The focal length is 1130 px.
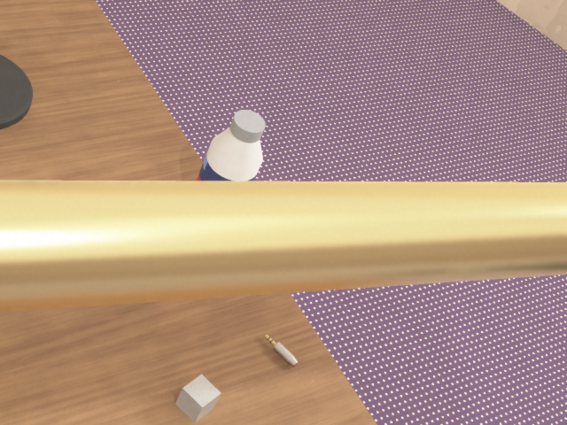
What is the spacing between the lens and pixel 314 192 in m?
0.506

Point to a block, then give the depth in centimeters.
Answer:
(198, 397), 92.7 centimeters

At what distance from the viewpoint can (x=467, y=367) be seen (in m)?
2.278

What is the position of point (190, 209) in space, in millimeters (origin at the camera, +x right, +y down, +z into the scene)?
(-38, -1, 461)

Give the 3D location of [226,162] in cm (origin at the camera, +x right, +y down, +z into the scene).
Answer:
(-5.2, -4.6, 102.7)

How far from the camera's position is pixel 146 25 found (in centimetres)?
269.4

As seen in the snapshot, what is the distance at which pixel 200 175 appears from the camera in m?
1.060

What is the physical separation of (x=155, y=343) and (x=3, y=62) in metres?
0.354

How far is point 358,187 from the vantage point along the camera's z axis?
0.526 metres

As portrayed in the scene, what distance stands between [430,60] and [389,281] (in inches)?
99.32

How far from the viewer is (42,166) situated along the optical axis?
107.9 cm

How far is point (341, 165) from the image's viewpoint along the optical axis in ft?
8.466

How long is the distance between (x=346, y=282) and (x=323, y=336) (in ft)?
5.588

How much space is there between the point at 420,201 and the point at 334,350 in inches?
66.08

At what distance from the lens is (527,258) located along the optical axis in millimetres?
577

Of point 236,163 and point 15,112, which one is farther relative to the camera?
point 15,112

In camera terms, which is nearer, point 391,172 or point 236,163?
point 236,163

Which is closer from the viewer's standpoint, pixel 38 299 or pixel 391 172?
pixel 38 299
